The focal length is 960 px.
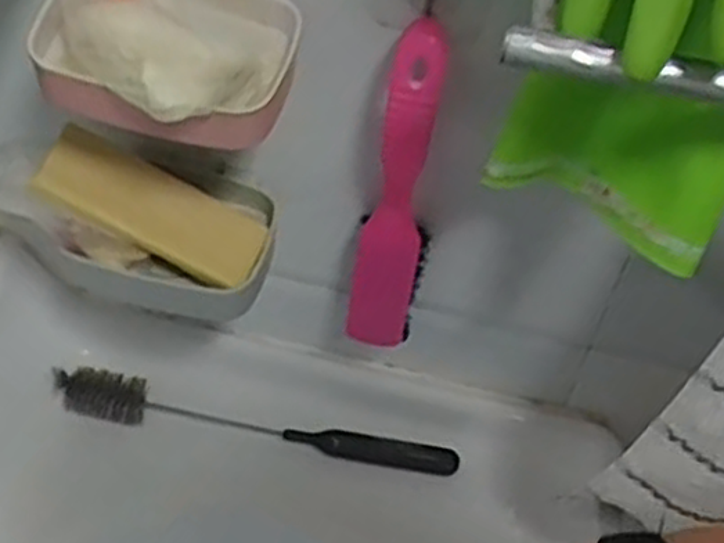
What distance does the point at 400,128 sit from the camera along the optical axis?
1.666ft

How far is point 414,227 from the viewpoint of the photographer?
0.58 meters

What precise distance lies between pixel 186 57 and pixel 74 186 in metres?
0.13

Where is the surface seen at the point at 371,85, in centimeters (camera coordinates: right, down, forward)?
(0.5, -10.2, 52.9)

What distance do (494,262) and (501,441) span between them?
0.507ft

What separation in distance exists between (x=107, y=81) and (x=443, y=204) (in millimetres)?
225

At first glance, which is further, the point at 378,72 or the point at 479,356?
the point at 479,356

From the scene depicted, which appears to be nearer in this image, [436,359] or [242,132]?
[242,132]

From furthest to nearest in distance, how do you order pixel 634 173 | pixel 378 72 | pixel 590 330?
pixel 590 330
pixel 378 72
pixel 634 173

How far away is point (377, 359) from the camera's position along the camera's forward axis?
0.70 metres

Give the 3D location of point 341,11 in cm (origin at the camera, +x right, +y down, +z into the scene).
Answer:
(-1.1, -13.8, 51.2)

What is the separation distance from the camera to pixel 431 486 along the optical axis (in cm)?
68.7

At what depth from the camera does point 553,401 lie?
0.70 meters

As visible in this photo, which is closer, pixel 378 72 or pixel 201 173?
pixel 378 72

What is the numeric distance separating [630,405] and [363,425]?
189 millimetres

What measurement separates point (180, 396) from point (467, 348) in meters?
0.21

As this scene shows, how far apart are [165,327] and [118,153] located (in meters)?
0.18

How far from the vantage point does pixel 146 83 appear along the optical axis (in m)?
0.43

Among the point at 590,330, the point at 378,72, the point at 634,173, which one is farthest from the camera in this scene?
the point at 590,330

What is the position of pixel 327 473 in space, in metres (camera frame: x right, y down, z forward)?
(-0.025, 0.143, 0.686)

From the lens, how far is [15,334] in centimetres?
67.7

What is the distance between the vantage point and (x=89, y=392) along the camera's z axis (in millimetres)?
680

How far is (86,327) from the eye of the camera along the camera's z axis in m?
0.70
